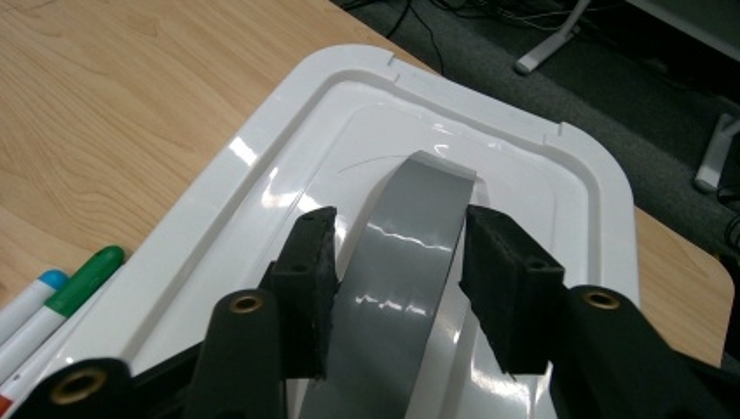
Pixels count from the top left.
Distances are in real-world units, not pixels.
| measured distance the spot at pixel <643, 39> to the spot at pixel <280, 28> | 2003 mm |
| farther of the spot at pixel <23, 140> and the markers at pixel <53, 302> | the spot at pixel <23, 140> |
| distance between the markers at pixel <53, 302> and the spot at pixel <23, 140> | 145 mm |
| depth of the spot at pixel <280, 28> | 396 mm |
